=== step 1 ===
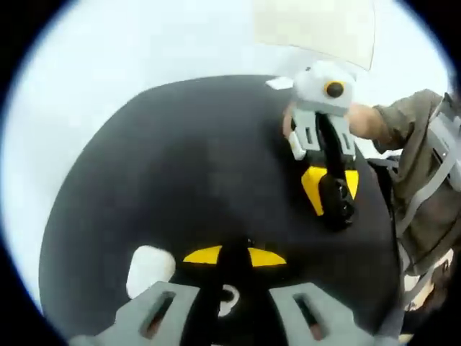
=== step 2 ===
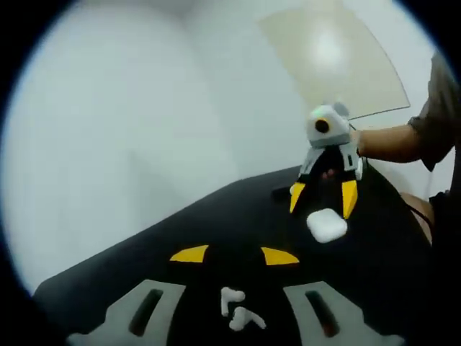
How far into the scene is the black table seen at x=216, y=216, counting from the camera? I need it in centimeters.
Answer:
~37.9 centimetres
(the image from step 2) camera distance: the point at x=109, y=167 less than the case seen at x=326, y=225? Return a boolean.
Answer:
false
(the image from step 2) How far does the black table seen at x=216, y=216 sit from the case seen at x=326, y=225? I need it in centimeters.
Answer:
~28.1 centimetres
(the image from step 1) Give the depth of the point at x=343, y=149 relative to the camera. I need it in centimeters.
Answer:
~14.8 centimetres
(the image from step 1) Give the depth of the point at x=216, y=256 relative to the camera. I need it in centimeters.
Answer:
~9.3 centimetres
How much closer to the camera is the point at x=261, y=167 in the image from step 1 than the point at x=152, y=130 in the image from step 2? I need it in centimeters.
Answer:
37.5 centimetres
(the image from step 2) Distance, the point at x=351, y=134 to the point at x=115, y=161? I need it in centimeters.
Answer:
~67.1 centimetres
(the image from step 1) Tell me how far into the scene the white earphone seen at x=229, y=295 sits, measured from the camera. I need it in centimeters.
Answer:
~10.0 centimetres
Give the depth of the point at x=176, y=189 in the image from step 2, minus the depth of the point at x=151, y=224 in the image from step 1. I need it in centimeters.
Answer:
48.1 centimetres
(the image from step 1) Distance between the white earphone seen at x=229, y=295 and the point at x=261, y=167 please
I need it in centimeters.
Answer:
~15.3 centimetres
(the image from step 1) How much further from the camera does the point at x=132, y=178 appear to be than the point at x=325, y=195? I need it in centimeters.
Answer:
~6.8 centimetres
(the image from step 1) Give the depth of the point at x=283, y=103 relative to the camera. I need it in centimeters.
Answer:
~32.0 centimetres
